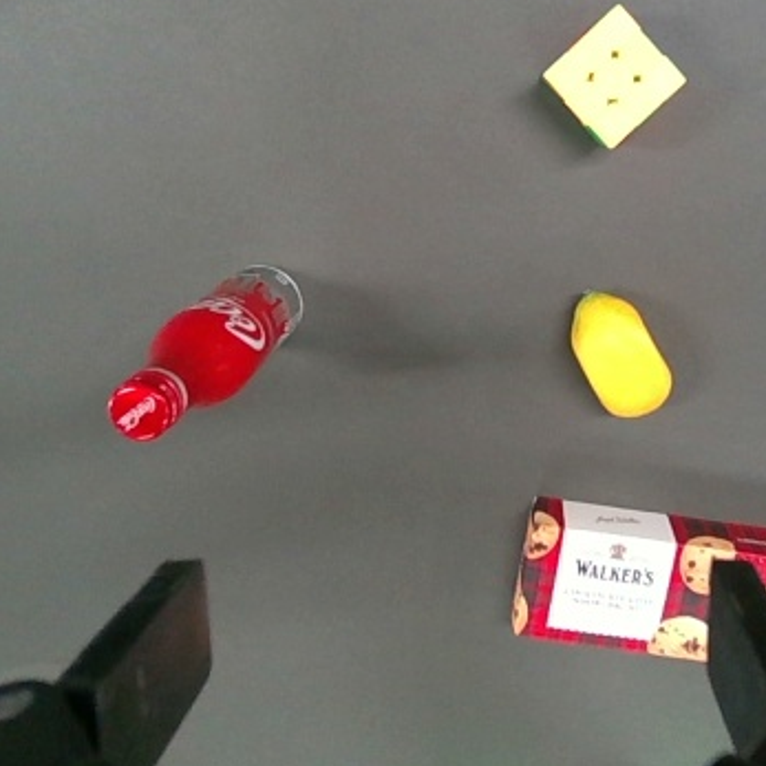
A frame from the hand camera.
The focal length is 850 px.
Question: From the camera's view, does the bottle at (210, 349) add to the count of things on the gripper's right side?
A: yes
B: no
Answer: B

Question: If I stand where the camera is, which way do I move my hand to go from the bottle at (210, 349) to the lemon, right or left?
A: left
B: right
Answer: B

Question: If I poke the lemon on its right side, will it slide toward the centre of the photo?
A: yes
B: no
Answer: A

